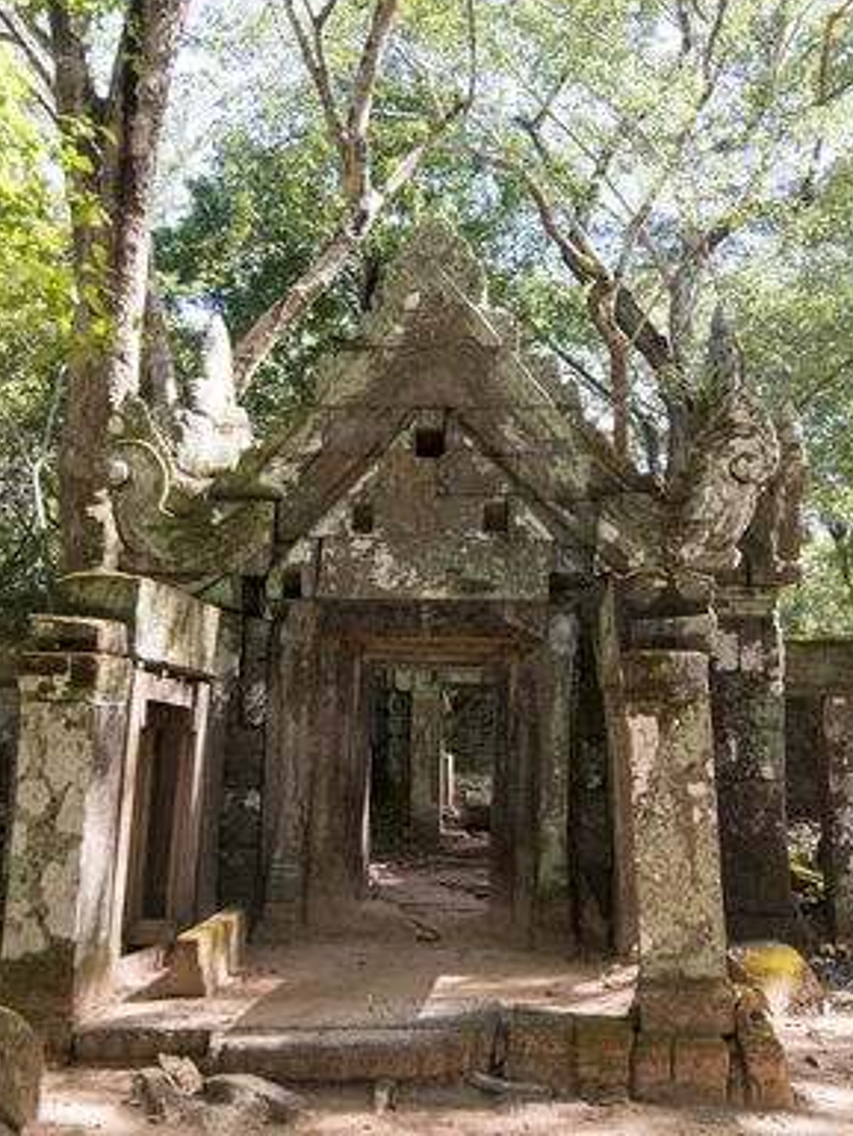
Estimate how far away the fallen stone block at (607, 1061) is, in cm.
511.7
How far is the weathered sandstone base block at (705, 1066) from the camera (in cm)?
503.5
